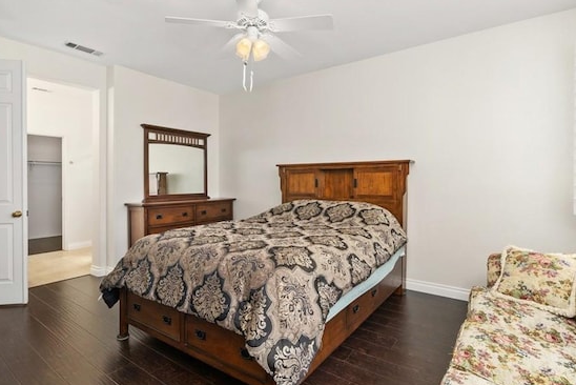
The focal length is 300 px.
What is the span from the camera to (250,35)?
2.24 metres

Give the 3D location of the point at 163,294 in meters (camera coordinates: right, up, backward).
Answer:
(-0.82, -0.67, -2.04)

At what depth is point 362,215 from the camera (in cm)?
323

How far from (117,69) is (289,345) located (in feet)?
13.5

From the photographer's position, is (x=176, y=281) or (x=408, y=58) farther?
(x=408, y=58)

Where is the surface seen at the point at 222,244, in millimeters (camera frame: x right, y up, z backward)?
(-453, -358, -2113)

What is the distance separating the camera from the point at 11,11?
2.69m

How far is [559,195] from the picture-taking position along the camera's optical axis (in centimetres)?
272

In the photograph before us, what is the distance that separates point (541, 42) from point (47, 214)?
823 centimetres

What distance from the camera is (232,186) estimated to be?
5.19 metres

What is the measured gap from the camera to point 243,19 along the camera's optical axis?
221 cm

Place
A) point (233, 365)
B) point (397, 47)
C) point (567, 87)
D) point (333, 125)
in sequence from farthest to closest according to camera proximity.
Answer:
1. point (333, 125)
2. point (397, 47)
3. point (567, 87)
4. point (233, 365)

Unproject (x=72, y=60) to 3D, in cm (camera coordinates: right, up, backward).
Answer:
(-267, 164, -375)

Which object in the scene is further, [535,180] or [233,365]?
[535,180]

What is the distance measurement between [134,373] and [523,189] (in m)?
3.56

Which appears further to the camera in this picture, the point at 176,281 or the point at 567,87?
the point at 567,87

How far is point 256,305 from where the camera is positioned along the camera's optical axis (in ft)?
5.26

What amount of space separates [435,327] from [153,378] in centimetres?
222

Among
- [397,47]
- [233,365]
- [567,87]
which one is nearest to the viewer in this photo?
[233,365]

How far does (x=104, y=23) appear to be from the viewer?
2899 mm

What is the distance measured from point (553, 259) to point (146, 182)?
4.53m

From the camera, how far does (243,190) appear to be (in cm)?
505

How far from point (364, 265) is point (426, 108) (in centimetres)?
210
